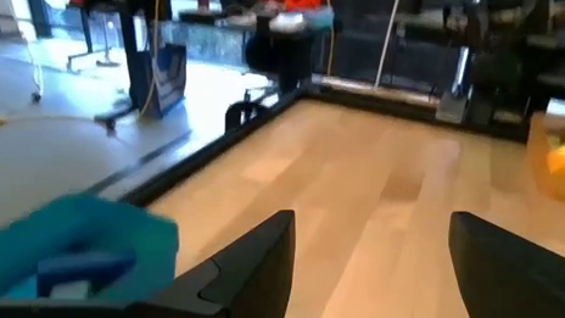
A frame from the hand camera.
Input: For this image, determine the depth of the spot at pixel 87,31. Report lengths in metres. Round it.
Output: Close to 3.90 metres.
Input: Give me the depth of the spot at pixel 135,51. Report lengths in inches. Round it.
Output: It's about 114 inches away.
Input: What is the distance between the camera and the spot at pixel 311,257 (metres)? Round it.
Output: It's about 0.40 metres away.
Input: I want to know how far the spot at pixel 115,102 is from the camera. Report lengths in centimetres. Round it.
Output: Around 316 centimetres.
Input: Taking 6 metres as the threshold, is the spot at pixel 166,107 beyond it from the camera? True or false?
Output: false
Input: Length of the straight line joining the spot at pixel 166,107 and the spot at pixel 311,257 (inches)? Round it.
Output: About 113 inches apart.
